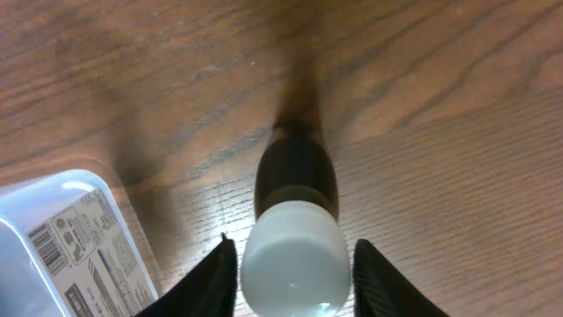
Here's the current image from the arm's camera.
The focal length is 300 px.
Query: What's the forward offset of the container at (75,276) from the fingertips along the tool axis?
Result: 0.03 m
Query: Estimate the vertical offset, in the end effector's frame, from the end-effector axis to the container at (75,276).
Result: down: 0.04 m
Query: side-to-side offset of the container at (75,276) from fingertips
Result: left: 0.10 m
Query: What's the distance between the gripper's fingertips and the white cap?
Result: 0.02 m
